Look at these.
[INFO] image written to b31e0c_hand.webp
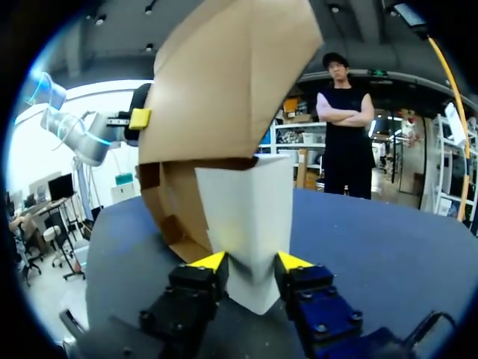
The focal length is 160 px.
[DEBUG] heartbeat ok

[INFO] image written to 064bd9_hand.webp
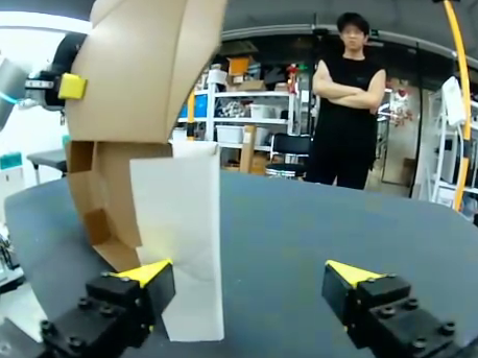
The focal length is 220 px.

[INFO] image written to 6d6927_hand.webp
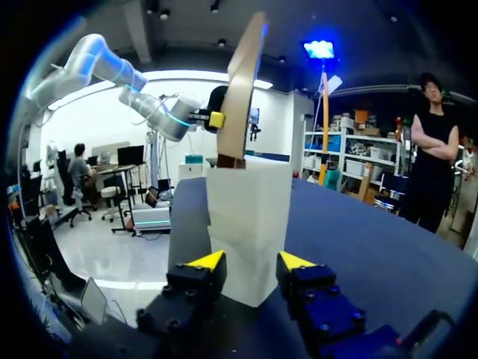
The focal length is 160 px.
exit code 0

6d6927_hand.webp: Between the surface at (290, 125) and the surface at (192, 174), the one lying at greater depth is the surface at (290, 125).
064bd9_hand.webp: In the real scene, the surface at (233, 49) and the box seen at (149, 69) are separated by 398.6 centimetres, point to point.
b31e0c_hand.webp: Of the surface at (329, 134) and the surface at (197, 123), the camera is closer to the surface at (197, 123).
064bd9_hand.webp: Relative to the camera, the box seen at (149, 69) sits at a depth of 10.9 centimetres.
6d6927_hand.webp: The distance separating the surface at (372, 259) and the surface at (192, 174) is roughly 287.0 centimetres.
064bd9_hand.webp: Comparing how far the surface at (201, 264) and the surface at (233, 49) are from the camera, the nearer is the surface at (201, 264).
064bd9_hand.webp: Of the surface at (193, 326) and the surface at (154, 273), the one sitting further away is the surface at (193, 326).
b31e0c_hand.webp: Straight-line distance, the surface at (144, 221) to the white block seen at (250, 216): 36.2 centimetres.
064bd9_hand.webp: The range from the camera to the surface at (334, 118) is 115.4 centimetres.
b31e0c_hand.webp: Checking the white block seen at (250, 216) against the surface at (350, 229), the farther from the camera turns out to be the surface at (350, 229).
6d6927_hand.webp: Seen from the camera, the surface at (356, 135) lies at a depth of 222.3 centimetres.
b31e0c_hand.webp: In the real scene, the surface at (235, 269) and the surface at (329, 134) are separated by 107.1 centimetres, point to point.
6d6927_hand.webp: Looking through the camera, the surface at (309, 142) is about 355.7 centimetres away.
